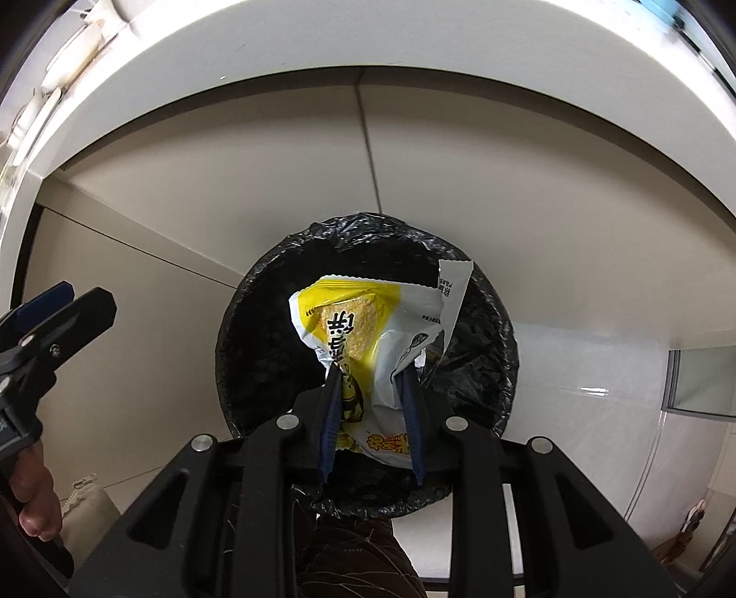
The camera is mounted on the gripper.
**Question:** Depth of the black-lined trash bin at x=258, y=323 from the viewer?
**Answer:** Looks like 10.9 in.

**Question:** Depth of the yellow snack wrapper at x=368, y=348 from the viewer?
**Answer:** Looks like 4.6 in.

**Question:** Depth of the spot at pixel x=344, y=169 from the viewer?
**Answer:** Looks like 7.0 in.

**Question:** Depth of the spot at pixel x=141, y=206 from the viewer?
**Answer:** Looks like 10.9 in.

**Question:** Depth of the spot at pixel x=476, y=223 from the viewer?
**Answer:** Looks like 8.4 in.

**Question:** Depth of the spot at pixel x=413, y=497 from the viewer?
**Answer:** Looks like 8.3 in.

